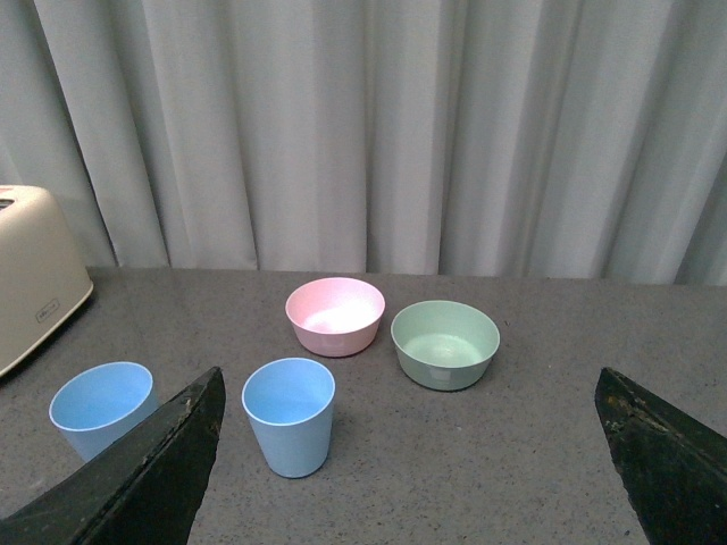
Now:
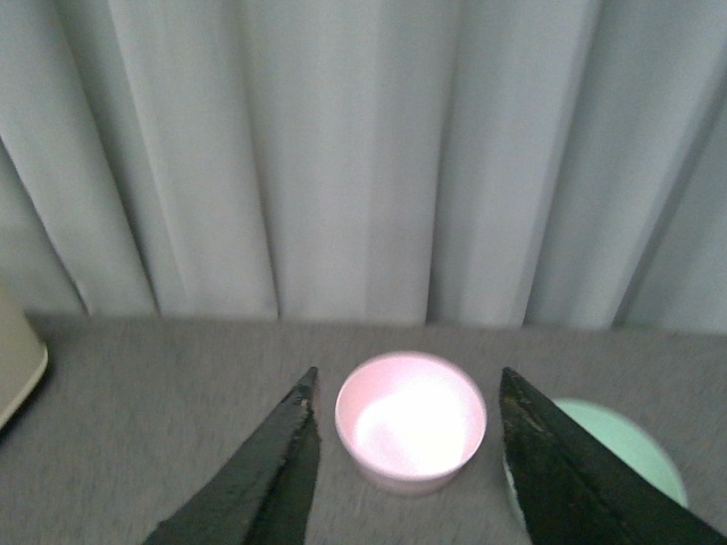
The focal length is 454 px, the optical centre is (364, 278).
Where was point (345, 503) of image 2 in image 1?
hidden
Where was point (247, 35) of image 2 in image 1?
[233, 68]
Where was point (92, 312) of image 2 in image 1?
[122, 266]
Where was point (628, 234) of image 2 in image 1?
[500, 200]
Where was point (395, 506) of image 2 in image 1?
[323, 363]
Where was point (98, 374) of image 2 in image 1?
[127, 300]
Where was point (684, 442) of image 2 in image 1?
[528, 334]
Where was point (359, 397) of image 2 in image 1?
[305, 304]
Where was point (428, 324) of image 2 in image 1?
[368, 272]
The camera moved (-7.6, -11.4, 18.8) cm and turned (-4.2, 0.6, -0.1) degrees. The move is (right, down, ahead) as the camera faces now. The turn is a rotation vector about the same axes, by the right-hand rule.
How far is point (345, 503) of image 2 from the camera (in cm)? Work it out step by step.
In image 1: hidden, so can't triangulate
Estimated depth: about 34.5 cm
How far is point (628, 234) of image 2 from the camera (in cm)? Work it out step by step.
In image 1: (500, 200)
Lens distortion: small
Without the rotation = (500, 200) rotated by (4.2, -0.6, 0.1) degrees = (497, 166)
Shift in x = 497 - 628 = -131 px
Pixels from centre = 497 - 364 = 133 px
Depth = (focal length * move right - pixels from centre * move ahead) / shift = (454 * (-7.6) - 133 * 18.8) / (-131) = (-3450.4 - 2500.4) / (-131) = -5950.8 / (-131) = 45.4 cm
